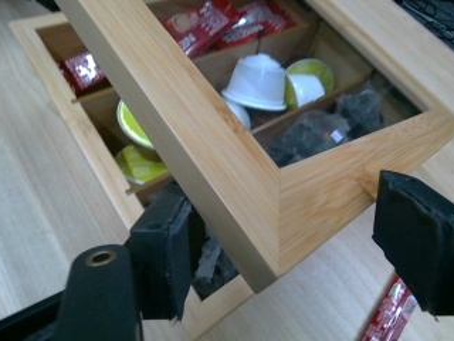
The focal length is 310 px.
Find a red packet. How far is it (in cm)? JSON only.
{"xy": [389, 313], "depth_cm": 22.6}
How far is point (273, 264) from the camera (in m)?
0.077
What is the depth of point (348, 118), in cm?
22.3
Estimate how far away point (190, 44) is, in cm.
23.6
